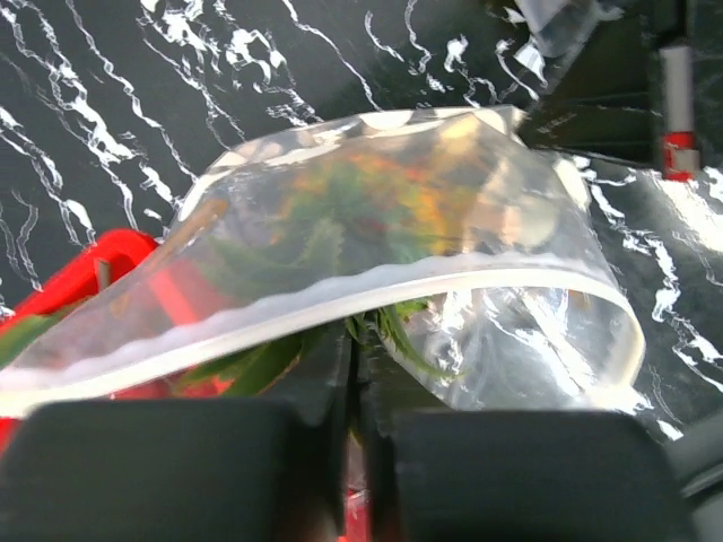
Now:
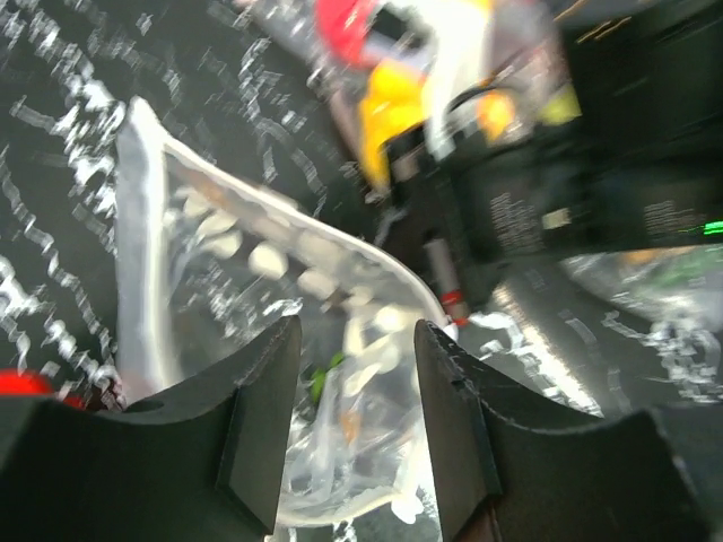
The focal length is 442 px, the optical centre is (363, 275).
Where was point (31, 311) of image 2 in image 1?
[126, 156]
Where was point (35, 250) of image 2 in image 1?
[119, 92]
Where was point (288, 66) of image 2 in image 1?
out of view
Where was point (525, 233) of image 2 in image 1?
out of view
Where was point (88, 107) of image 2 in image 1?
out of view
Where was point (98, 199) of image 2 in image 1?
[167, 27]
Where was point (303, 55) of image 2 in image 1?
out of view
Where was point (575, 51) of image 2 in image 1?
moved
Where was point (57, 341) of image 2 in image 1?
[154, 185]
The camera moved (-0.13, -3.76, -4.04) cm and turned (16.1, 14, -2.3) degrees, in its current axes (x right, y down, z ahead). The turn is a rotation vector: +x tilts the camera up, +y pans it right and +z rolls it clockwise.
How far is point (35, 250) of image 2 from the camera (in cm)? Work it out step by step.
Same point in image 1: (119, 92)
Lens distortion: small
Without the rotation = (119, 92) rotated by (-16.1, -14, 2.3) degrees = (-11, 194)
Parallax in y = 194 - 250 = -56 px
Pixels from centre = 194 - 275 = -81 px
Depth = (focal length * move down - pixels from centre * move ahead) / parallax = (442 * (-3.76) - (-81) * (-4.04)) / (-56) = (-1661.92 - 327.24) / (-56) = -1989.16 / (-56) = 35.5 cm
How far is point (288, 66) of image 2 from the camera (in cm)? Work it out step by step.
Same point in image 1: out of view, so can't triangulate
Estimated depth: about 40.4 cm
